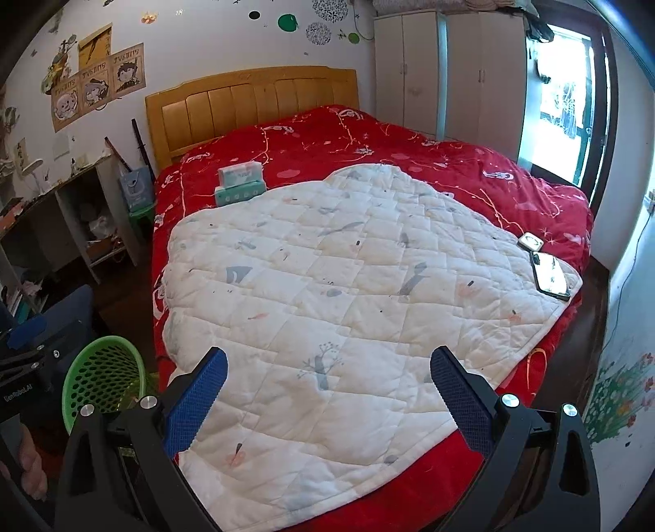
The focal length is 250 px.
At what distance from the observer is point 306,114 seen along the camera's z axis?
62.65 inches

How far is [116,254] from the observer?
4.096ft

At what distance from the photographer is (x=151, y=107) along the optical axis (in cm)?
110.5

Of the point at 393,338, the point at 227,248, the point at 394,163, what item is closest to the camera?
the point at 393,338

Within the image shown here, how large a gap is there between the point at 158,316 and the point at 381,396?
46.5 centimetres

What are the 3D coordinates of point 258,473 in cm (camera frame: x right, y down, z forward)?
(-6.2, 17.7, 17.2)

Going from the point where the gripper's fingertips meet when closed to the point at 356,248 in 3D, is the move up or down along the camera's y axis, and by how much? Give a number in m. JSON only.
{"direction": "up", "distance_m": 0.091}

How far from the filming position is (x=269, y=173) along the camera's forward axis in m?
0.87

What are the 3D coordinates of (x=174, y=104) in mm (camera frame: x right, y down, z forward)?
(-1058, -1210, 1188)

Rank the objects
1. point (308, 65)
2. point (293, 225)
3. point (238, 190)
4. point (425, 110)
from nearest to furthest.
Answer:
point (293, 225)
point (238, 190)
point (308, 65)
point (425, 110)

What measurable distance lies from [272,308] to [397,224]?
0.34 metres

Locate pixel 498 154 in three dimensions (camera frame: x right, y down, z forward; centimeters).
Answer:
(100.5, -73.3, 109.3)

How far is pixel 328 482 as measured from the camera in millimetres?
157

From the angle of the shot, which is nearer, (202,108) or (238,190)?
(238,190)

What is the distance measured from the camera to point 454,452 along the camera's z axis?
0.17 metres

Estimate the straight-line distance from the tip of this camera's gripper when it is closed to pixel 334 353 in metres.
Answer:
0.15

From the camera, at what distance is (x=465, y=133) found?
151.8cm

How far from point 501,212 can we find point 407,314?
0.57m

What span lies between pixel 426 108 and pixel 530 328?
2.14 metres

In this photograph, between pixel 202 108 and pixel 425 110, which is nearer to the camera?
pixel 202 108

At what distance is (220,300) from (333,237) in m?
0.25

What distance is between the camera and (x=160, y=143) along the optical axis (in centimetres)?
129.1

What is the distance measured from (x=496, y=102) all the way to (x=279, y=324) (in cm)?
199.5

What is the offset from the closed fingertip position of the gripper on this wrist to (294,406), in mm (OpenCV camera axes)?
(-33, 91, 98)

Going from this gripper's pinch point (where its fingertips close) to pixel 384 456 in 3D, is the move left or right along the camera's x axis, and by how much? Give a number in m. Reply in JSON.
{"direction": "right", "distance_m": 0.049}

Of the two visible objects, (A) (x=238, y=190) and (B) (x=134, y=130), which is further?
(B) (x=134, y=130)

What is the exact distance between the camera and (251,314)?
12.60 inches
